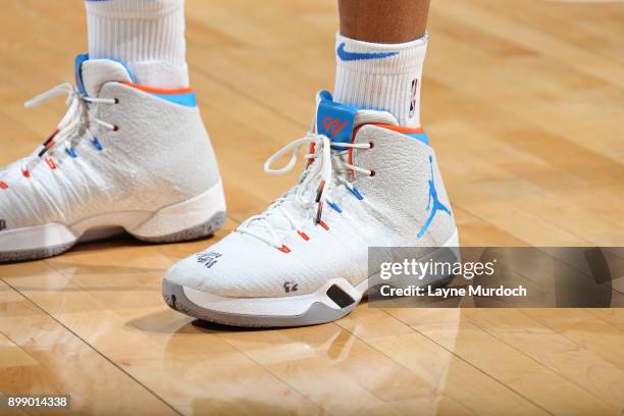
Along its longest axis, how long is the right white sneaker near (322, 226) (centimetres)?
Maybe 30 centimetres.
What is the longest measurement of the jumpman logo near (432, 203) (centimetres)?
Approximately 8 centimetres.
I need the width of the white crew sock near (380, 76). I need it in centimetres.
Somewhere near 9 centimetres.
